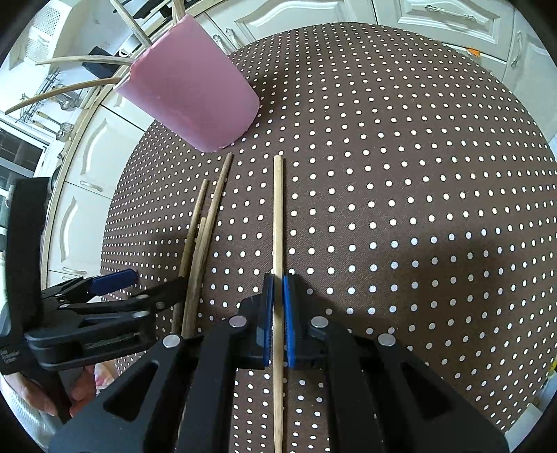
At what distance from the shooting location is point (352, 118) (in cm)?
12.9

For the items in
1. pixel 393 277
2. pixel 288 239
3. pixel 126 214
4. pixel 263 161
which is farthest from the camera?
pixel 126 214

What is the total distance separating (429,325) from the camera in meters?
0.084

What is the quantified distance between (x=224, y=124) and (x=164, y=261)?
0.447 ft

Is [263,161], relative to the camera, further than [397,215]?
Yes

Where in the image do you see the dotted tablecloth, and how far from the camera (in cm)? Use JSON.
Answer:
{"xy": [400, 208], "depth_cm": 10.5}

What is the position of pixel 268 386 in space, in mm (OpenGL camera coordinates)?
(-6, -105, -114)

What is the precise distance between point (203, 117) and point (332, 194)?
0.403 ft

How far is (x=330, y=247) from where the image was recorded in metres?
0.120

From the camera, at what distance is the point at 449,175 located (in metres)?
0.094

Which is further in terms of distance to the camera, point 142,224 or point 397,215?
point 142,224

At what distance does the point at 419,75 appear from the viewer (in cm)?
11.1

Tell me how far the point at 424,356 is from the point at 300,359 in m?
0.080

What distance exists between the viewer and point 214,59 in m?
0.124

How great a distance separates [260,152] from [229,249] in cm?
7.7

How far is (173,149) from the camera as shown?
21.7cm

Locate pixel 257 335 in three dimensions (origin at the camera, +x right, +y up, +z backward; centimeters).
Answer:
(-0.8, -4.0, -7.3)

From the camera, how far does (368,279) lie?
0.106 m
